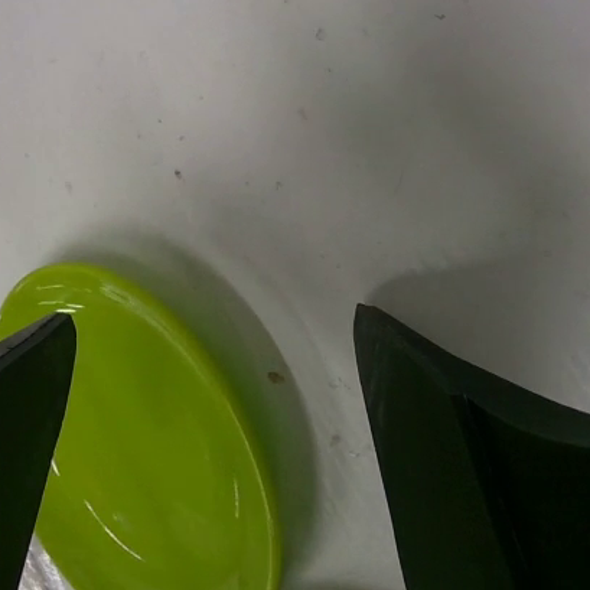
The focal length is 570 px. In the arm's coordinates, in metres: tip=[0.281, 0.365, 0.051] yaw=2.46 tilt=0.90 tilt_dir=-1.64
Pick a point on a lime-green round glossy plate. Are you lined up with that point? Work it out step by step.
Lime-green round glossy plate: at (153, 453)
Spot straight below the gripper: (263, 303)
Error right in the image ≈ -0.046 m
Error up in the image ≈ -0.062 m
Image right, in the arm's axes = (cos(yaw), sin(yaw)) = (cos(2.46), sin(2.46)) = (-0.777, 0.630)
Image up, in the arm's axes = (-sin(yaw), cos(yaw)) = (-0.630, -0.777)
Move = error right · image right + error up · image up = -0.046 · (-0.777, 0.630) + (-0.062) · (-0.630, -0.777) = (0.075, 0.019) m
New position = tip + move = (0.281, 0.365) + (0.075, 0.019) = (0.356, 0.384) m
Length of the move = √(0.075² + 0.019²) = 0.077 m
Lined up (within 0.02 m)? 0.077 ≥ 0.02, so no
